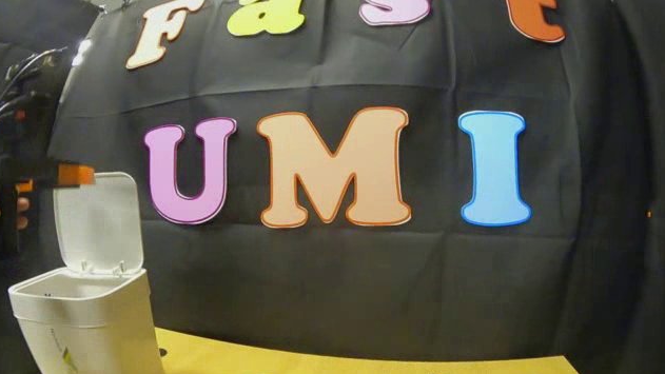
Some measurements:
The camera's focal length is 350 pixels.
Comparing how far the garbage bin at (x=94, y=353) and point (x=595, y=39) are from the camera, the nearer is the garbage bin at (x=94, y=353).
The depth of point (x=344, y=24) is 86.1 centimetres.
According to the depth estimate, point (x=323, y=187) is 80.3 centimetres from the camera.
